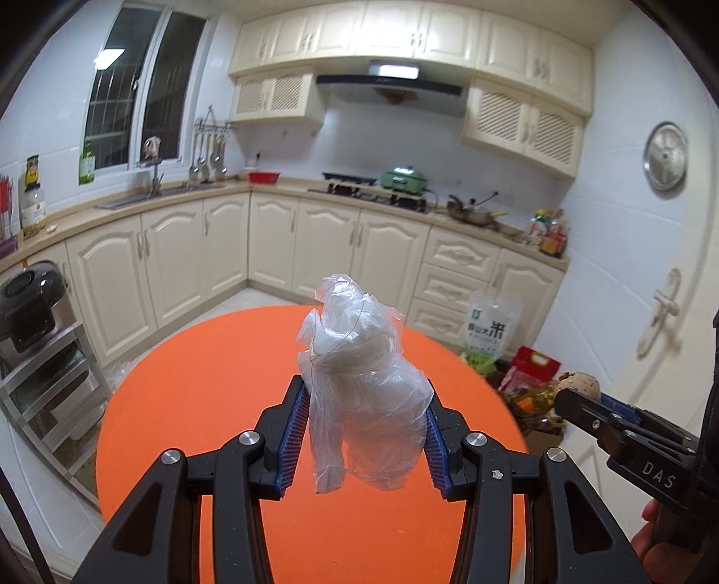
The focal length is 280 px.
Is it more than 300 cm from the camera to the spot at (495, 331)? no
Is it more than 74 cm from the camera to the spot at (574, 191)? yes
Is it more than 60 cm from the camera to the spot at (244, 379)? no
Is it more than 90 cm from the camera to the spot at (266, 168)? yes
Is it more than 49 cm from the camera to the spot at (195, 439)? no
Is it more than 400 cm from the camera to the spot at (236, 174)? no
